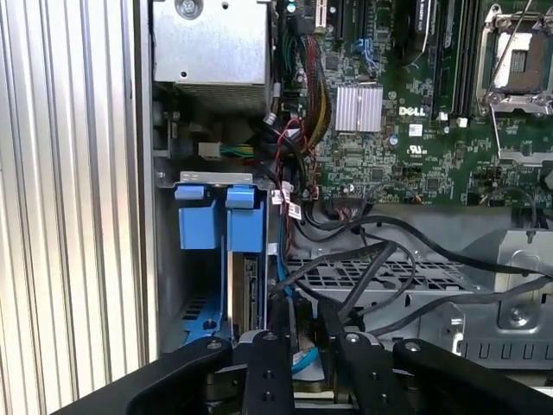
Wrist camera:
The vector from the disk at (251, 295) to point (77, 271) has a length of 0.252 m.
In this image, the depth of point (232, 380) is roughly 0.094 m.
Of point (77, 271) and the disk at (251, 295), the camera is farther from point (77, 271).
